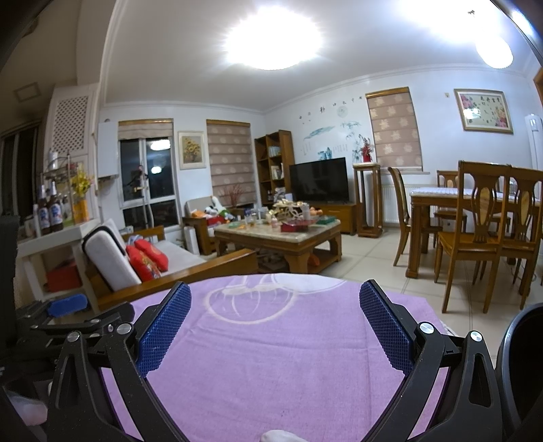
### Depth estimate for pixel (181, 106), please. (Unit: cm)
310.8 cm

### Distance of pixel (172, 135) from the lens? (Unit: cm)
310.9 cm

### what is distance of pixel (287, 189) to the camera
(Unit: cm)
402.9 cm

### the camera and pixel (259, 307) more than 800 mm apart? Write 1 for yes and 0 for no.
0

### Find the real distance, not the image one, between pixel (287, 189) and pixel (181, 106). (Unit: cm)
261.4 cm

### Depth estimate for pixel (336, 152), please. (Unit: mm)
3463 mm

